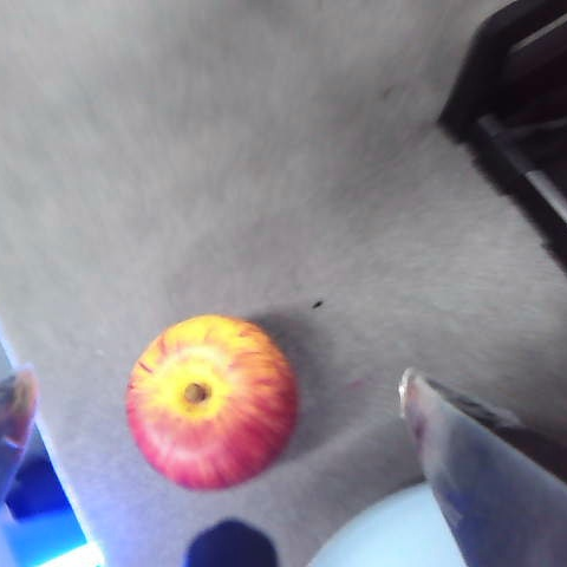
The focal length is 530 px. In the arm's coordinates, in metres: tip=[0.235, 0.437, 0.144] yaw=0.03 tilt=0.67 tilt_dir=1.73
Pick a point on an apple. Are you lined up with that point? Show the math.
Apple: pixel (212, 399)
Going straight down, the gripper lands at: (240, 403)
Error right in the image ≈ -0.010 m
Error up in the image ≈ 0.001 m
Image right, in the arm's axes = (cos(yaw), sin(yaw)) = (cos(0.03), sin(0.03)) = (1.000, 0.030)
Image up, in the arm's axes = (-sin(yaw), cos(yaw)) = (-0.030, 1.000)
Move = error right · image right + error up · image up = -0.010 · (1.000, 0.030) + 0.001 · (-0.030, 1.000) = (-0.010, 0.001) m
Goal = tip + move = (0.235, 0.437) + (-0.010, 0.001) = (0.225, 0.438) m
Distance to move = √((-0.010)² + 0.001²) = 0.010 m
Lined up (within 0.02 m)? 0.010 < 0.02, so yes
